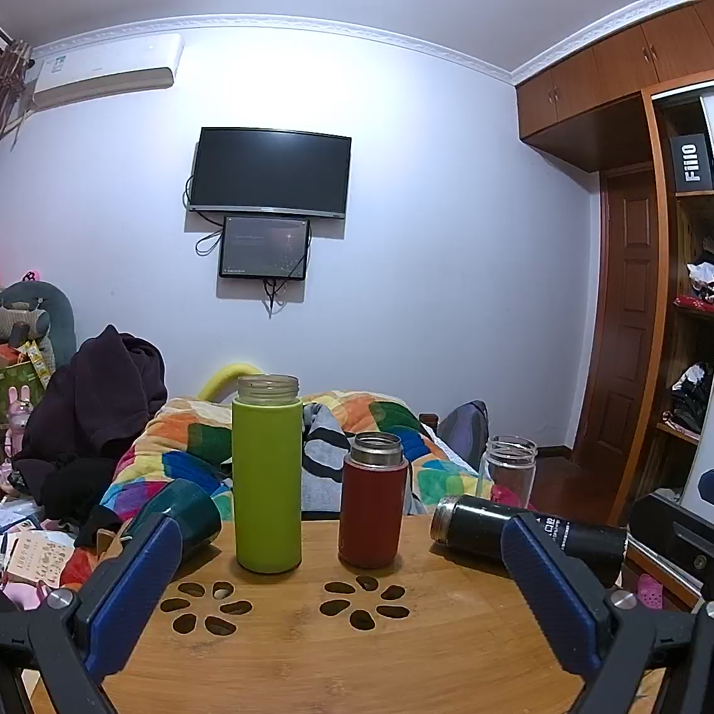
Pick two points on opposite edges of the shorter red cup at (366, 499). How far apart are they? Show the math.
Physical span ~ 6.1 cm
Endpoints: (341, 498), (405, 503)
Span in the image = sqrt((405 - 341)**2 + (503 - 498)**2) = 64 px
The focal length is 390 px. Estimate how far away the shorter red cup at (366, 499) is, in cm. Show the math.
Depth = focal length * physical span / span in the image = 390 * 6.1 / 64 = 37.2 cm
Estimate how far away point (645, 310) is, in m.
1.74
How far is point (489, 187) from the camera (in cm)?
185.0
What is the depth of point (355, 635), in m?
0.27
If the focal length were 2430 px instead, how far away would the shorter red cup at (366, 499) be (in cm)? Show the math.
Depth = focal length * physical span / span in the image = 2430 * 6.1 / 64 = 231.6 cm
